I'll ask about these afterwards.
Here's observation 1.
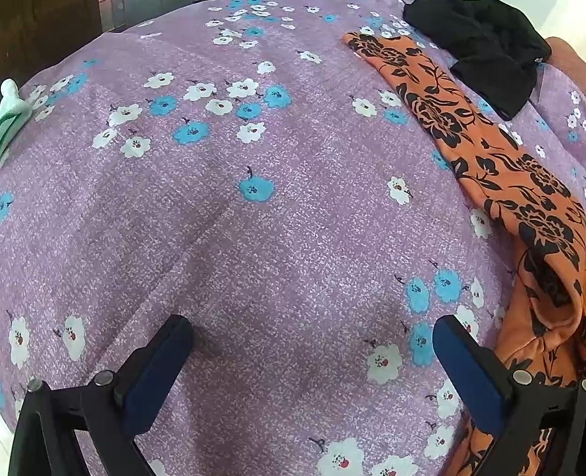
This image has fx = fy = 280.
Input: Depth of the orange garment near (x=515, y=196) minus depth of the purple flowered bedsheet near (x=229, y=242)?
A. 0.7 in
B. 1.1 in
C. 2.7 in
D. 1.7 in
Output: D.
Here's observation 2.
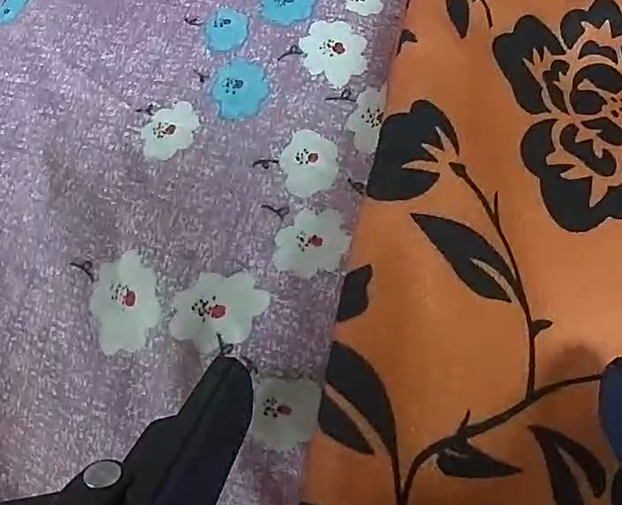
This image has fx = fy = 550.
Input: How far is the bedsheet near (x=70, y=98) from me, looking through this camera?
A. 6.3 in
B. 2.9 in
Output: A.
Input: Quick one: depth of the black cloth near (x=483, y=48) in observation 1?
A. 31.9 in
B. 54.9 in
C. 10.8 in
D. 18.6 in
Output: C.
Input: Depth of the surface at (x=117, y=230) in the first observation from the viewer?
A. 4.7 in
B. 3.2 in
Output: A.
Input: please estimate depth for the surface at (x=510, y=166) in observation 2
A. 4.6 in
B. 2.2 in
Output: A.
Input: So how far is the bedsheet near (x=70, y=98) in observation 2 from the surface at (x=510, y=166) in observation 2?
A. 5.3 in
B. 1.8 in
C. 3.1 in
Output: A.
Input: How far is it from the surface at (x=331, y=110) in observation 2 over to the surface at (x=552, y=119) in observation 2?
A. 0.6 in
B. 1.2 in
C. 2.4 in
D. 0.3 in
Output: C.
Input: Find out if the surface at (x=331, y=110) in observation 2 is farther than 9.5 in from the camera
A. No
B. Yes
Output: A.
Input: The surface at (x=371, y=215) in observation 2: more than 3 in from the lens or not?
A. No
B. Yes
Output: B.
